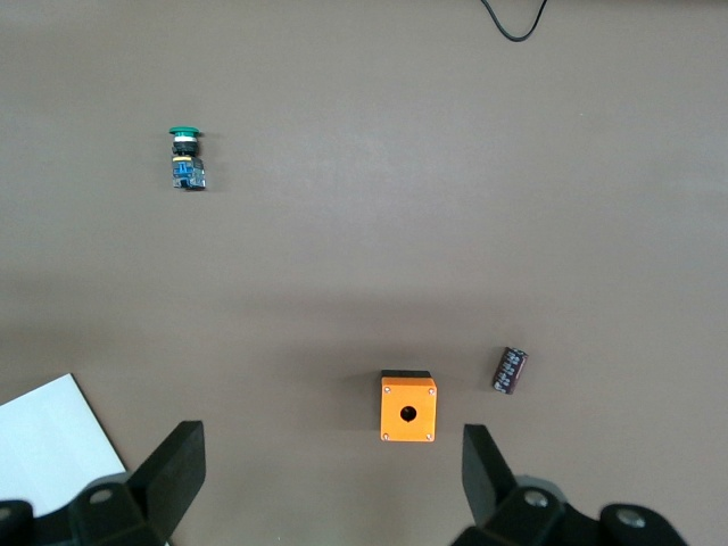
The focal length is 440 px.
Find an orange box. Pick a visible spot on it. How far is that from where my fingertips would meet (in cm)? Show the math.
Where the fingertips would meet: at (337, 435), depth ≈ 16.4 cm
Orange box: at (407, 391), depth ≈ 58.7 cm
Ahead = object depth − fingertip depth = 58.7 − 16.4 = 42.3 cm
Right of the fingertips ≈ 6.5 cm
Down from the fingertips ≈ 9.6 cm
Total distance = √(ahead² + right² + down²) = √(42.3² + 6.5² + 9.6²) = 43.9 cm
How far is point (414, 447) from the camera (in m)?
0.657
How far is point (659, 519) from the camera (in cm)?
9.6
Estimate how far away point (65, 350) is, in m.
0.641
